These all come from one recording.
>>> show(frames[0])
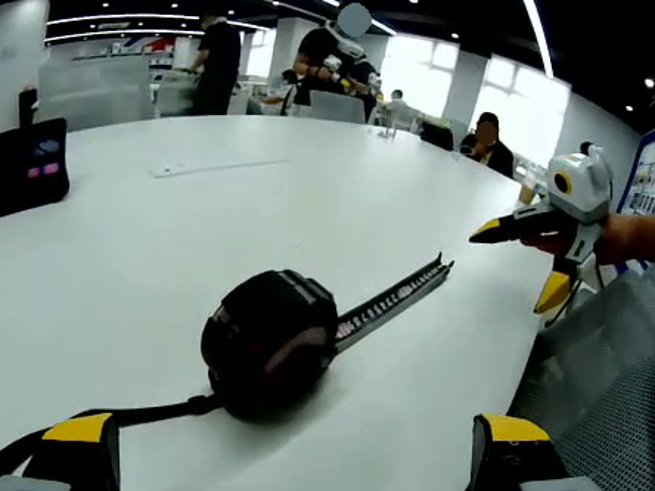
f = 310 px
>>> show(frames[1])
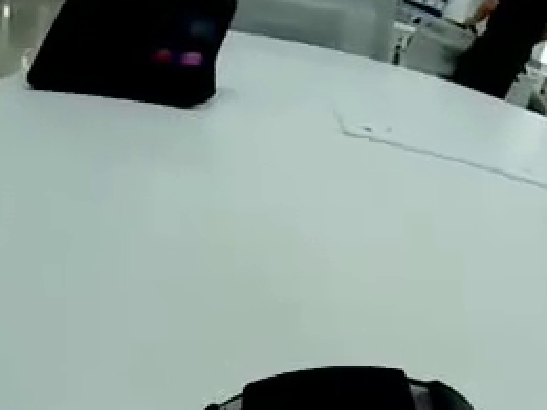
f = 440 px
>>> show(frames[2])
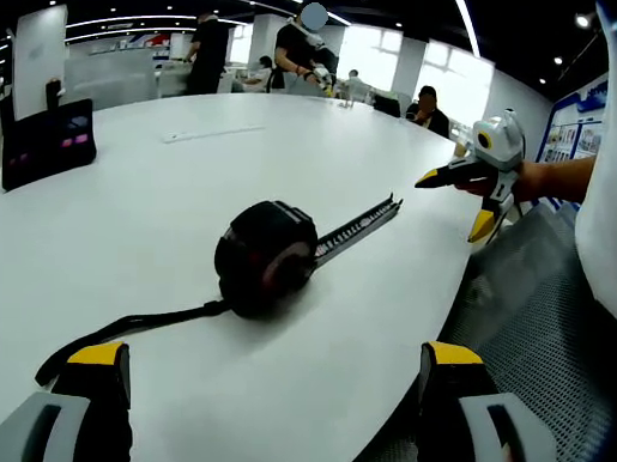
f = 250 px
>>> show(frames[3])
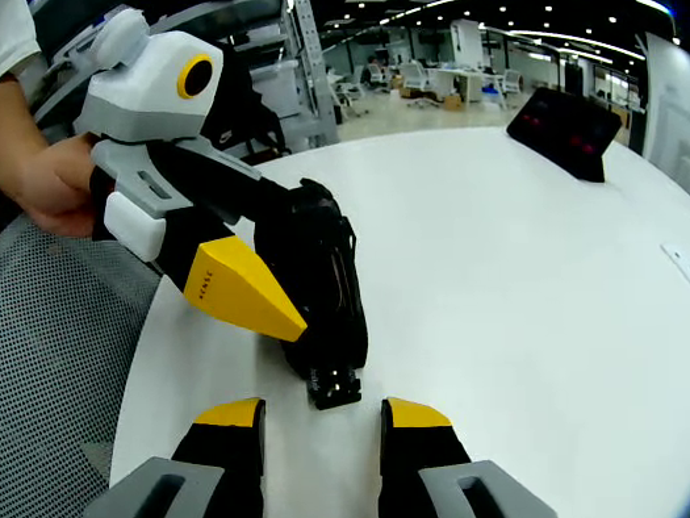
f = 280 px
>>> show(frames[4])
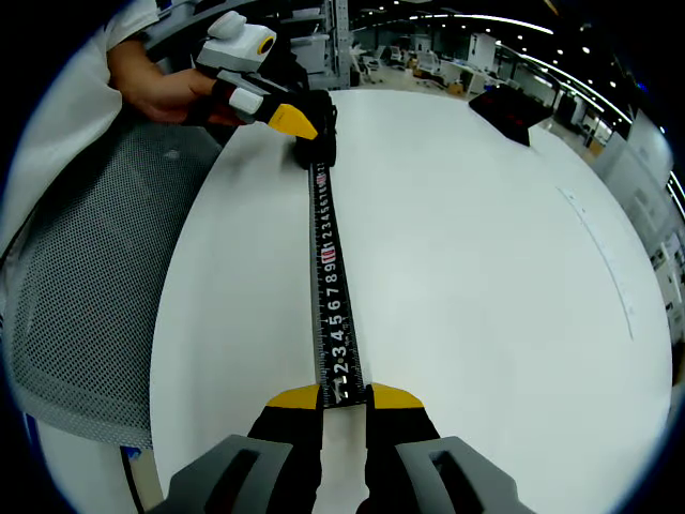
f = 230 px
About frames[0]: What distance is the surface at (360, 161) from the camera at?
approx. 85.9 cm
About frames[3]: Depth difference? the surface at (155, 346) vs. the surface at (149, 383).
approx. 2.7 cm
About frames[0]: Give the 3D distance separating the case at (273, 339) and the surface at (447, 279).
approx. 31.3 cm
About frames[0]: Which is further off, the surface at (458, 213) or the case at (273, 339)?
the surface at (458, 213)
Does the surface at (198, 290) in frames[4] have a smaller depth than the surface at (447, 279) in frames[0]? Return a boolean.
true
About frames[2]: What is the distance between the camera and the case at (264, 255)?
approx. 16.9 cm
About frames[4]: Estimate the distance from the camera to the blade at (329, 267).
approx. 15.9 cm
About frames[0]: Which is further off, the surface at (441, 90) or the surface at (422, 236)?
the surface at (441, 90)
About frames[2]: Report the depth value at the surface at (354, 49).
approx. 504.9 cm
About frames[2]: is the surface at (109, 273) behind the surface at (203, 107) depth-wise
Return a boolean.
false
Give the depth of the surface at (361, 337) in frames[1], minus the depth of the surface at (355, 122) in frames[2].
-82.3 cm
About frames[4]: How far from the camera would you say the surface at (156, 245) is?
approx. 19.3 cm
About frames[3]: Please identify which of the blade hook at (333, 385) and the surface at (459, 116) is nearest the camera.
the blade hook at (333, 385)
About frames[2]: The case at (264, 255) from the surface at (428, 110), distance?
approx. 236.3 cm
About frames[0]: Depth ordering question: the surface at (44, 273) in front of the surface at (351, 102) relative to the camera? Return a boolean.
true
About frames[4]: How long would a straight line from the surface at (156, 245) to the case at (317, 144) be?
approx. 21.6 cm
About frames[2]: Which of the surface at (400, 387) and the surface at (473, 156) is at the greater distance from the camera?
the surface at (473, 156)
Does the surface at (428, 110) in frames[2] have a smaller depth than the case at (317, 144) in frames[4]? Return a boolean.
false
